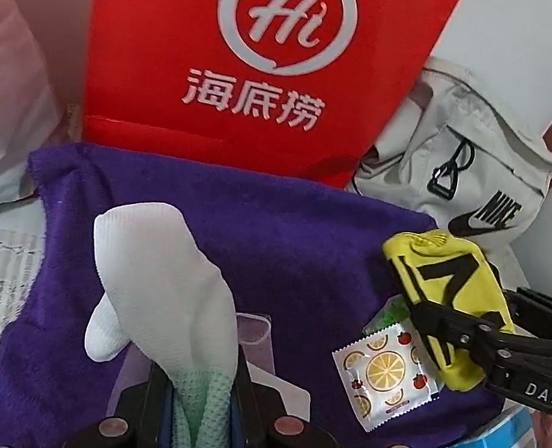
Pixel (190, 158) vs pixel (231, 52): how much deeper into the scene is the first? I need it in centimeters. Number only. 5.2
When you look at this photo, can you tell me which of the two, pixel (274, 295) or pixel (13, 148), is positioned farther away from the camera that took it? pixel (274, 295)
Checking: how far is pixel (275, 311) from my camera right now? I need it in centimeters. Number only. 24.3
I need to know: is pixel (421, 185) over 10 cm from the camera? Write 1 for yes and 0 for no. 1
